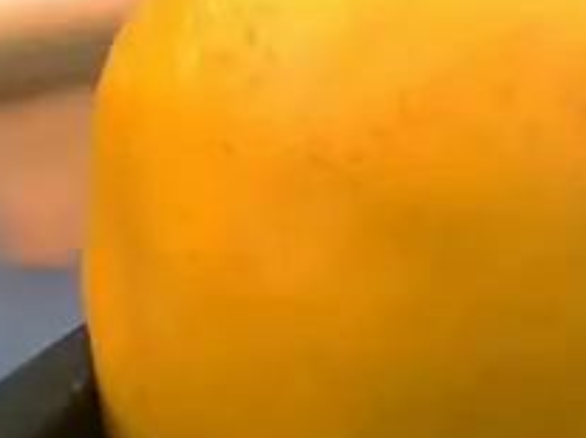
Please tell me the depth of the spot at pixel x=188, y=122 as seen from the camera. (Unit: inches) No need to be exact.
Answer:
3 in from the camera.
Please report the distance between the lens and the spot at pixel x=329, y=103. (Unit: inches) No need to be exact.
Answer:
Close to 3 in.
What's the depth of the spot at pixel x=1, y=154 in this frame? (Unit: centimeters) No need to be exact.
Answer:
The depth is 57 cm.
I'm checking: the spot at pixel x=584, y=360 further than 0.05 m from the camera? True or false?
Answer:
true
